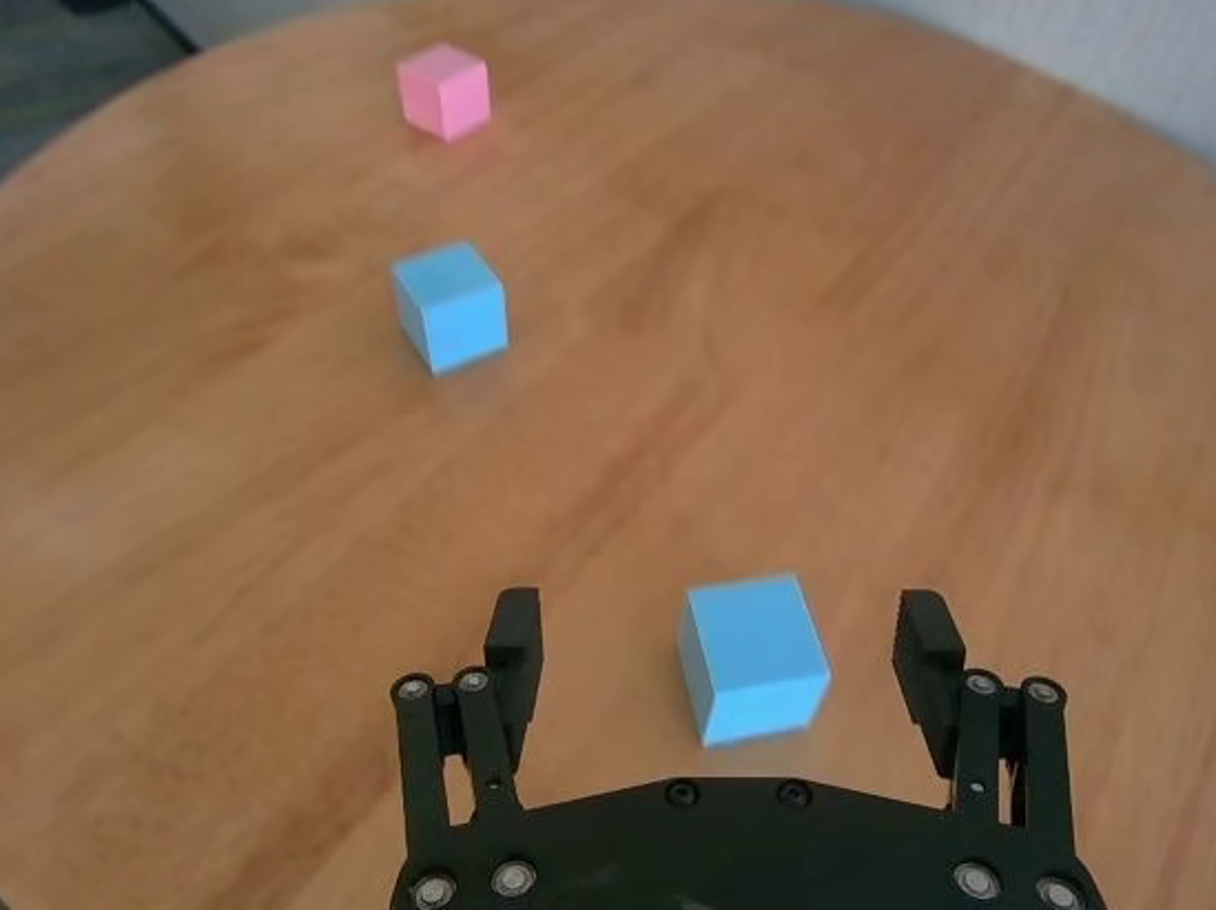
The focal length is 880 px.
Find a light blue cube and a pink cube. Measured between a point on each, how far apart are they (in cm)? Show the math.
Light blue cube: at (754, 656), depth: about 21.6 cm
Pink cube: at (444, 80), depth: about 40.5 cm
Offset in the image plane: about 24.3 cm
Depth offset = 40.5 - 21.6 = 18.9 cm
Distance = sqrt(offset in the image plane^2 + depth offset^2) = sqrt(24.3^2 + 18.9^2) = 30.8 cm
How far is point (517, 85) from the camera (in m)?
0.470
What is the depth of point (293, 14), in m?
1.412
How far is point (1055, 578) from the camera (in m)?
0.274
